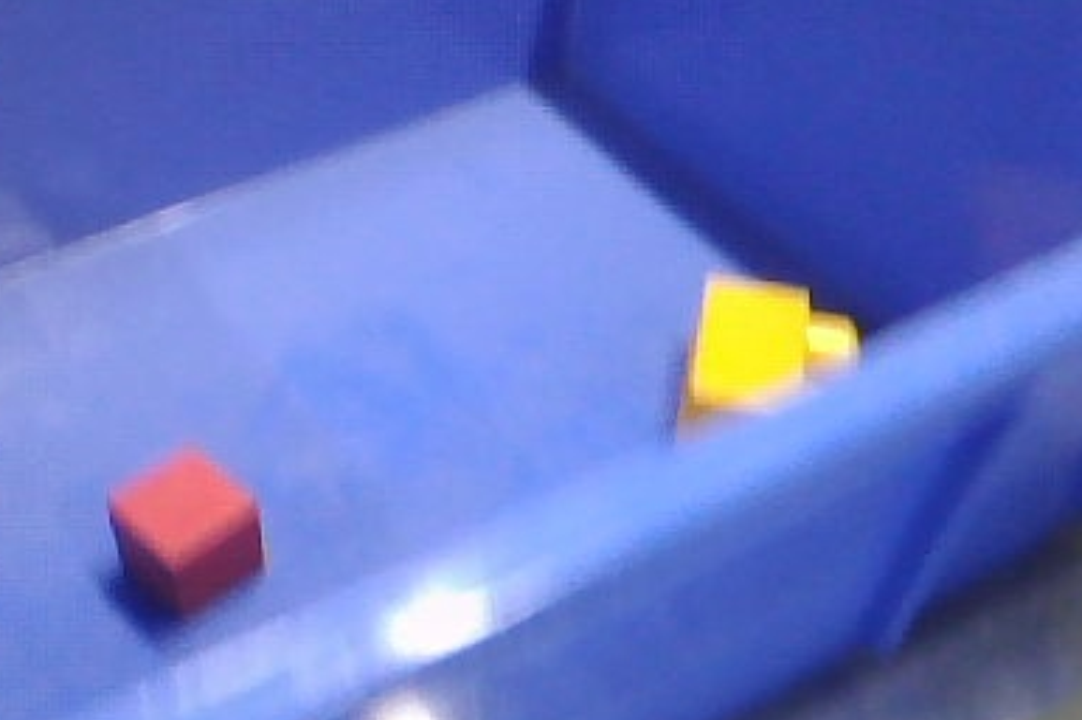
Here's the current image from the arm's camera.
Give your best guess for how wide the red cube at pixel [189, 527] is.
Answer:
4.7 cm
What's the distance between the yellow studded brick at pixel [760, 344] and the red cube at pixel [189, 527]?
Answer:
20.3 cm
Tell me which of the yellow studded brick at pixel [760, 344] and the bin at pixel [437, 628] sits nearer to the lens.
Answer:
The bin
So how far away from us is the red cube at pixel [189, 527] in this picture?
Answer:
42.5 cm
